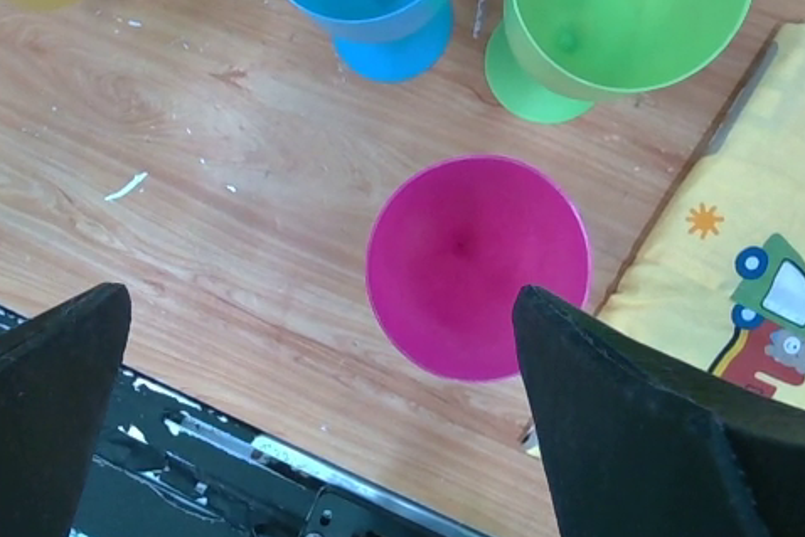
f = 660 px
Operator: If you covered the left half of this photo with your hand, would most of the yellow printed cloth at [758, 280] still be visible?
Robot: Yes.
Operator: Splitting the image down the middle, would the right piece hold more or less of the yellow printed cloth at [758, 280] than the left piece?
Robot: More.
